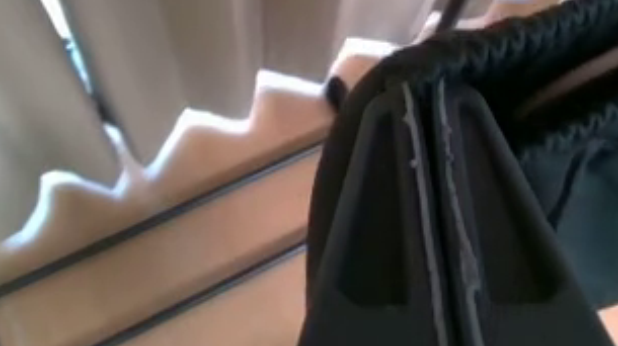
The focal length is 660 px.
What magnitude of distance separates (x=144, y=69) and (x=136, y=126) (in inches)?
4.94

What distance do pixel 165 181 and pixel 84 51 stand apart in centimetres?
43.3

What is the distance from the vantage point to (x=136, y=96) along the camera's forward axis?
1039mm

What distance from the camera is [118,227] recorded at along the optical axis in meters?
1.225

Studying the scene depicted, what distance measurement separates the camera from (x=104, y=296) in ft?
3.887

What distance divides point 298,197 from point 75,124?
426 mm

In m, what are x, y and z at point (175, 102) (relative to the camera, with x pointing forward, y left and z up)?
(1.200, 0.233, 0.128)

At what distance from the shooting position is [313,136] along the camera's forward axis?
1305 millimetres

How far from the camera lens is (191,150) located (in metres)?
1.285

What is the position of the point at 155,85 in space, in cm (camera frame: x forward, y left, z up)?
(108.4, 24.3, 14.2)

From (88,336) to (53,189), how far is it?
275 mm

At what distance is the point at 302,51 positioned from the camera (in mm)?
1220

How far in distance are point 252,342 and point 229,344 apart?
3.7 centimetres

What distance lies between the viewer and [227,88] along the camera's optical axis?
1.165 metres

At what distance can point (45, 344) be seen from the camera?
45.28 inches

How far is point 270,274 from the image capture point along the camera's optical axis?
3.965 ft

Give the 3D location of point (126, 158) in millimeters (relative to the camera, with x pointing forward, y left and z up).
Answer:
(1265, 332, 29)

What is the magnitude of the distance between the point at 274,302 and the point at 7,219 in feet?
1.527
